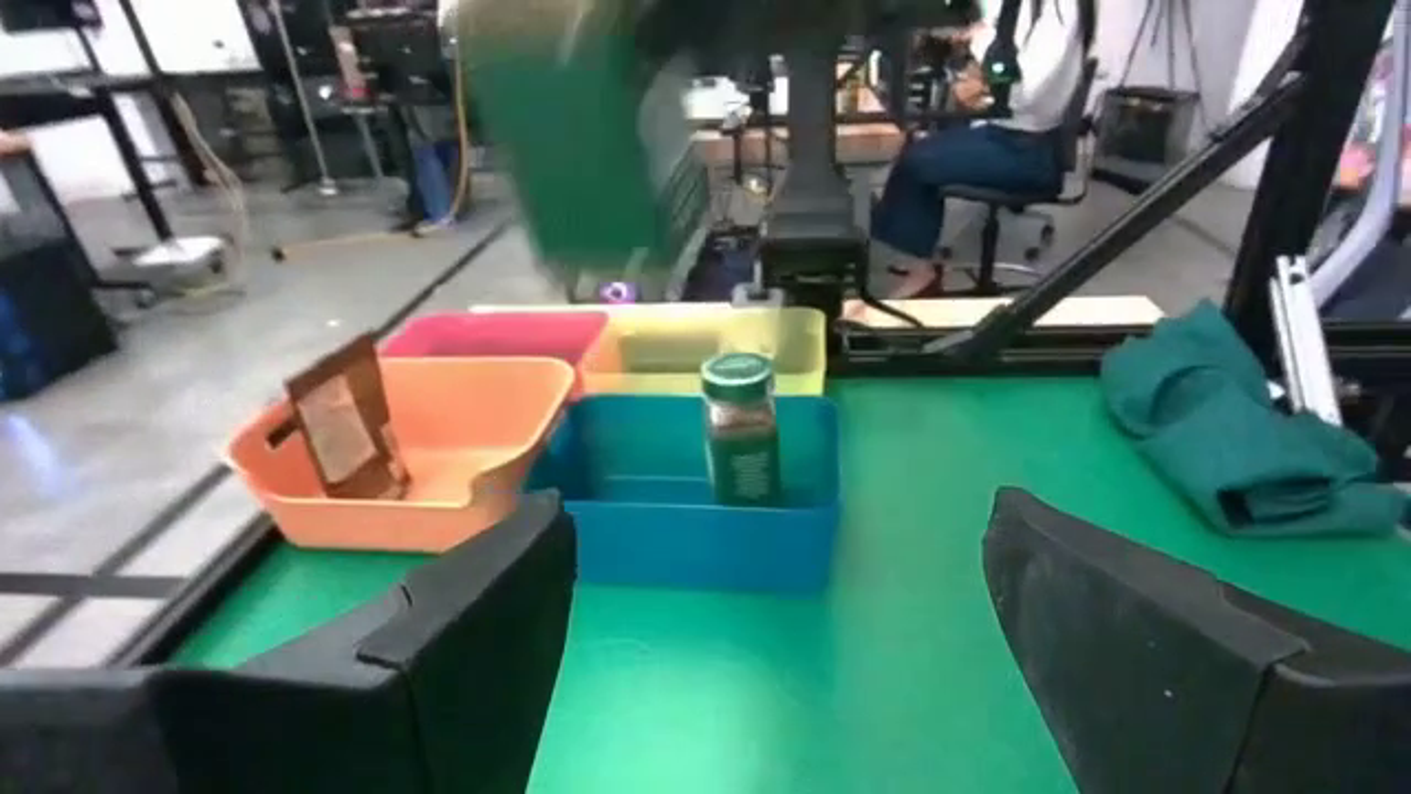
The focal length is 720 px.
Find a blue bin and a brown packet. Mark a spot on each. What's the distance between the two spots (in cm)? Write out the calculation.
Blue bin: at (664, 539), depth ≈ 41.9 cm
Brown packet: at (336, 389), depth ≈ 46.7 cm
Difference in the image plane ≈ 23.7 cm
Depth difference = 46.7 − 41.9 = 4.8 cm
Distance = √(difference in the image plane² + depth difference²) = √(23.7² + 4.8²) = 24.2 cm
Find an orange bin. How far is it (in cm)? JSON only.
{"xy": [477, 406], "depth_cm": 56.3}
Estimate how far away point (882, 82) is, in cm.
203.3
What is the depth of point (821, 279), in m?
0.646
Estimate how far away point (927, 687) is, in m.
0.370
